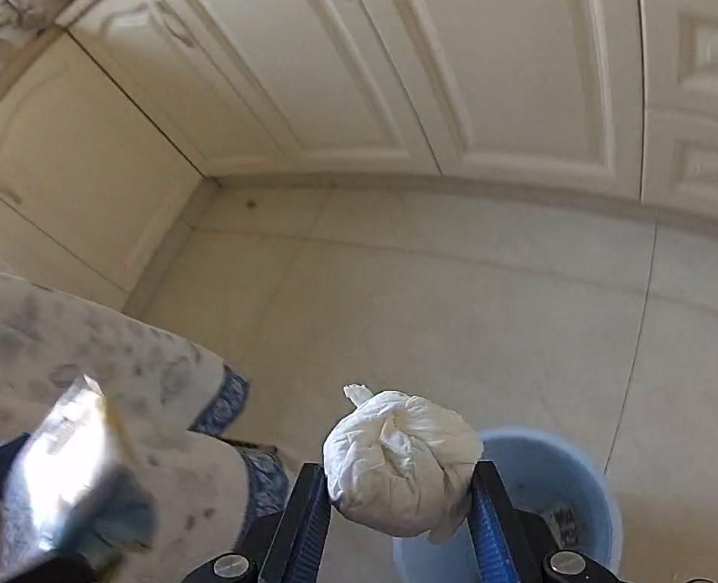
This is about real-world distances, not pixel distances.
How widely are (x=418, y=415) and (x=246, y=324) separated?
0.99 m

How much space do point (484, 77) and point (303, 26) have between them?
31.4cm

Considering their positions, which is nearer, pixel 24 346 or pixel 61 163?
pixel 24 346

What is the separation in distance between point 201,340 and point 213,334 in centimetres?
4.0

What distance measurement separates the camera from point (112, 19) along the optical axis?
81.0cm

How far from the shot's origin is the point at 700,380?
0.60m

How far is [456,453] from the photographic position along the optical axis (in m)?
0.11

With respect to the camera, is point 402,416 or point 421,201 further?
point 421,201

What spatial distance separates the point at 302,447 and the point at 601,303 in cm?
60.9

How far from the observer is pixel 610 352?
0.70 metres

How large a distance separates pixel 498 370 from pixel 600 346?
183mm

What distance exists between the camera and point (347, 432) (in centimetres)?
11.1

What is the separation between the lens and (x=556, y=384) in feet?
2.34

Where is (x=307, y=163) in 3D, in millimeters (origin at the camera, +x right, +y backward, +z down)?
(-126, -1107, -312)

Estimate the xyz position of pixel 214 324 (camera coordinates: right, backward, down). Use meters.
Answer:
(-0.353, -1.110, 0.075)

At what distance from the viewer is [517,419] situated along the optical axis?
2.339 feet

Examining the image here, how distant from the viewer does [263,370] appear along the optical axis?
0.98 meters

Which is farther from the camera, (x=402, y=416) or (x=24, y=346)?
(x=24, y=346)

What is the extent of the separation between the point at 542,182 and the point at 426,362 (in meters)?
0.40

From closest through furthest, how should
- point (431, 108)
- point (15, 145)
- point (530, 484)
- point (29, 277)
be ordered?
point (530, 484)
point (431, 108)
point (15, 145)
point (29, 277)

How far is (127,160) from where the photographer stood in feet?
3.70

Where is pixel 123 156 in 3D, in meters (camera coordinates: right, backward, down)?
(-0.632, -1.114, -0.378)

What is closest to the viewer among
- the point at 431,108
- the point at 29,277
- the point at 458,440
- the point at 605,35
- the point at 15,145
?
the point at 458,440
